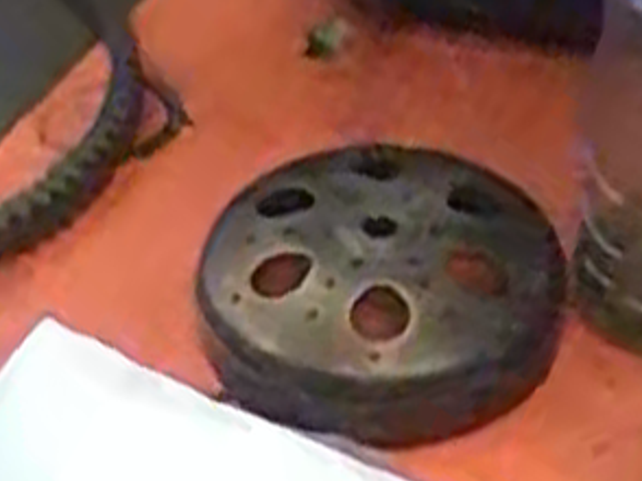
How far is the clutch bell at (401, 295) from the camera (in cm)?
73.1
